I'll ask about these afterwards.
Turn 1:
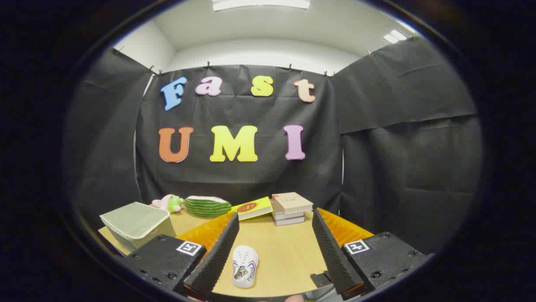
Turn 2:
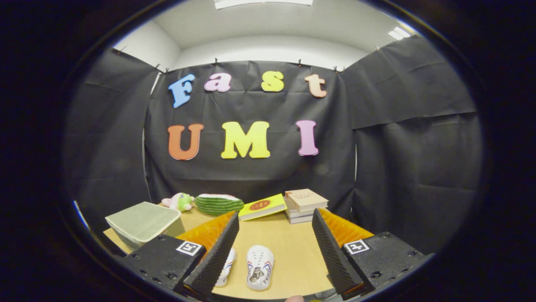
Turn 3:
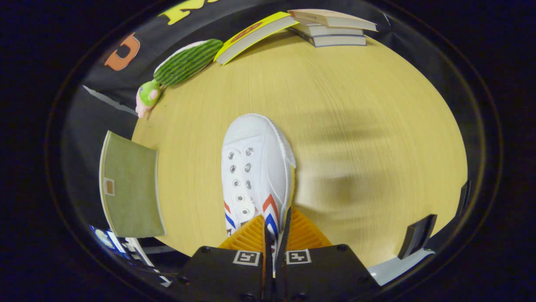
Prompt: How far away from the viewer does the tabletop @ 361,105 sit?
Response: 17.4 centimetres.

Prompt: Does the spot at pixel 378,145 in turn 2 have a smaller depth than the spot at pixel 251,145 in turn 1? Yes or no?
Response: Yes.

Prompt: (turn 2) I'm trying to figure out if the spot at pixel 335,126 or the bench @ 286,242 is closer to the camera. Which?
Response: The bench @ 286,242.

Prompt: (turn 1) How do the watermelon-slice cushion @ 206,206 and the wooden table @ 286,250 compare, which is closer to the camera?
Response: The wooden table.

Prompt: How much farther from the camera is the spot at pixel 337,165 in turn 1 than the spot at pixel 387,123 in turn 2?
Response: 43.7 centimetres.

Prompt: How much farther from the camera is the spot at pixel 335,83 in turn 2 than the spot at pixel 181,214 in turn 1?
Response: 33.1 centimetres.

